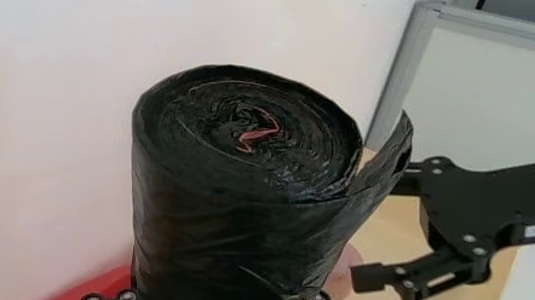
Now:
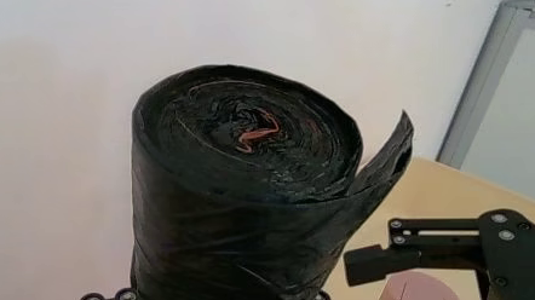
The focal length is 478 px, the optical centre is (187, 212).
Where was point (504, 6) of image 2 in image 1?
[418, 7]
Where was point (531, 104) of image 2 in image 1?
[442, 95]
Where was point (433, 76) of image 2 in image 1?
[355, 68]
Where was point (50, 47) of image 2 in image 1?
[13, 42]
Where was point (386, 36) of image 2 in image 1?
[308, 32]
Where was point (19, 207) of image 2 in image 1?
out of view
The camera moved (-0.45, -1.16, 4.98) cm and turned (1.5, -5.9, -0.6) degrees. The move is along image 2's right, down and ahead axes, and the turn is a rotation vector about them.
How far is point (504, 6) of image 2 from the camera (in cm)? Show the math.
Match in image 1: (418, 7)
Lens distortion: small
Without the rotation = (418, 7) rotated by (-1.5, 5.9, 0.6) degrees = (481, 13)
Shift in x = 481 - 504 = -23 px
Pixels from centre = 481 - 187 = 294 px
Depth = (focal length · move right - pixels from centre · move ahead) / shift = (478 · (-0.45) - 294 · 4.98) / (-23) = (-215.1 - 1464.12) / (-23) = -1679.22 / (-23) = 73.0 cm
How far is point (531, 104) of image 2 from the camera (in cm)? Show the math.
Match in image 1: (442, 95)
Lens distortion: too large to triangulate
Estimated depth ≈ 74.3 cm
